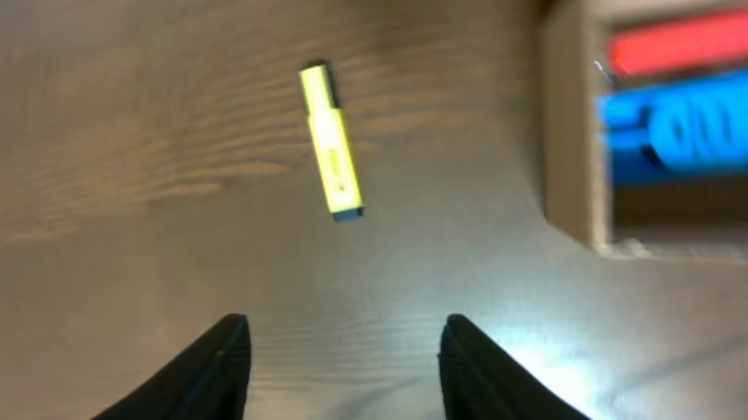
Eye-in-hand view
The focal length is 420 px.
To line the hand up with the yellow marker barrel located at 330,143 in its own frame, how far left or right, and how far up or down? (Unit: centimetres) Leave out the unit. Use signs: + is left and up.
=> [0.7, -3.4]
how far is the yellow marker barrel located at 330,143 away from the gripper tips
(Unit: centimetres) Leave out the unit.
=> 22.5
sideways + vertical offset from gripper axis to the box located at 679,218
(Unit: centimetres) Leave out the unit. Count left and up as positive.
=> [-22.2, -6.4]
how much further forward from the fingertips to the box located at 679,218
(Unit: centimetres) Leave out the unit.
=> 16.4
